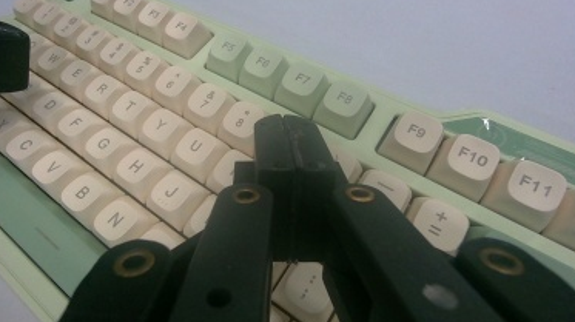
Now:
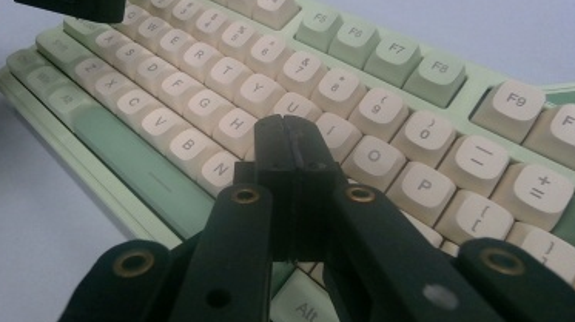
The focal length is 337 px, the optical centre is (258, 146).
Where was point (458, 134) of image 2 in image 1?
[365, 168]
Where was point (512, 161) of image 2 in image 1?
[415, 193]
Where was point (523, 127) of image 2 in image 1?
[424, 158]
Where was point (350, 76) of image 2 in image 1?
[256, 109]
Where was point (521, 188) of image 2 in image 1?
[421, 225]
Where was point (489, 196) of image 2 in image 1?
hidden
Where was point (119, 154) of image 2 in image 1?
[5, 208]
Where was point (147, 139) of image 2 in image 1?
[39, 187]
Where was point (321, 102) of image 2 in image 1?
[228, 137]
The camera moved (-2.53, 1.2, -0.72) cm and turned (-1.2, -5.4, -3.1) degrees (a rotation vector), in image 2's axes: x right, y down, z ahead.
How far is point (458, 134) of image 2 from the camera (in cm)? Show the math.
Match in image 1: (365, 168)
Lens distortion: small
With the camera's turn undone = (365, 168) rotated by (1.2, 5.4, 3.1) degrees = (400, 168)
Disparity in x = 400 − 458 = -58 px
Pixels from centre = 400 − 258 = 142 px
Depth = (focal length × move right − pixels from centre × move ahead) ÷ disparity = (337 × (-2.53) − 142 × (-0.72)) ÷ (-58) = (-852.61 − (-102.24)) ÷ (-58) = -750.37 ÷ (-58) = 12.9 cm
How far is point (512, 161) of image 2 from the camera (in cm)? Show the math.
Match in image 1: (415, 193)
Lens distortion: small
With the camera's turn undone = (415, 193) rotated by (1.2, 5.4, 3.1) degrees = (452, 198)
Disparity in x = 452 − 512 = -60 px
Pixels from centre = 452 − 258 = 194 px
Depth = (focal length × move right − pixels from centre × move ahead) ÷ disparity = (337 × (-2.53) − 194 × (-0.72)) ÷ (-60) = (-852.61 − (-139.68)) ÷ (-60) = -712.93 ÷ (-60) = 11.9 cm
